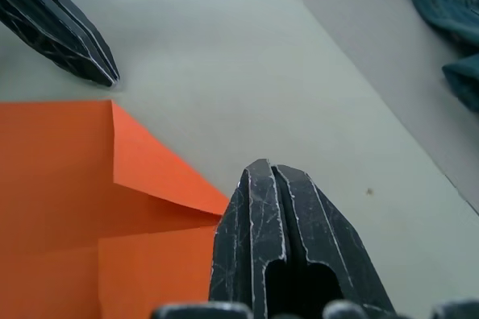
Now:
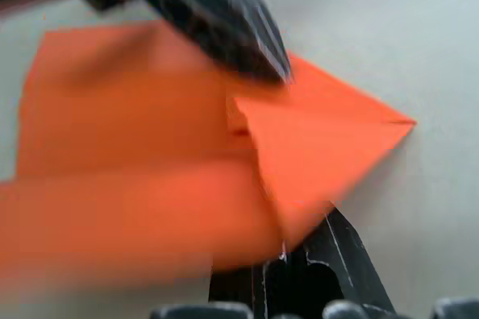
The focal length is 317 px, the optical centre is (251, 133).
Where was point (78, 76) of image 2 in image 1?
out of view
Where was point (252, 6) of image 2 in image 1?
moved
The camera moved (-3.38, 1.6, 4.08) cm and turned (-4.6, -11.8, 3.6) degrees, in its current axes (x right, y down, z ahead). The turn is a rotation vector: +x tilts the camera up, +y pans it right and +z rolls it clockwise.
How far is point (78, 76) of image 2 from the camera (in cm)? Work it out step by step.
In image 1: out of view, so can't triangulate
Depth by eye ≈ 13.5 cm
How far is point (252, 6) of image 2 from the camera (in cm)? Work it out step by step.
In image 1: it moved, so can't triangulate
Depth by eye ≈ 10.9 cm
